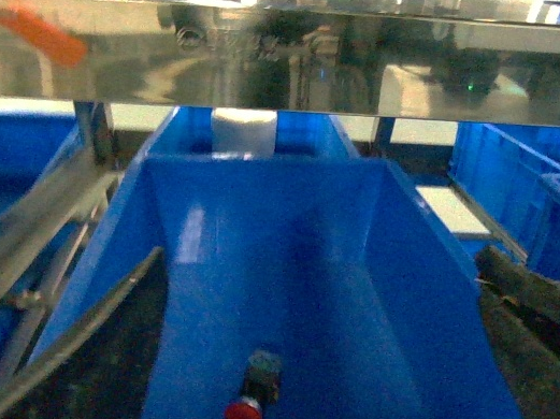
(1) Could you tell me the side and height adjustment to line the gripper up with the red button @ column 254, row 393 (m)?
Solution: left: 0.033m and down: 0.331m
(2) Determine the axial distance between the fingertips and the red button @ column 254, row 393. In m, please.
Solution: 0.182m
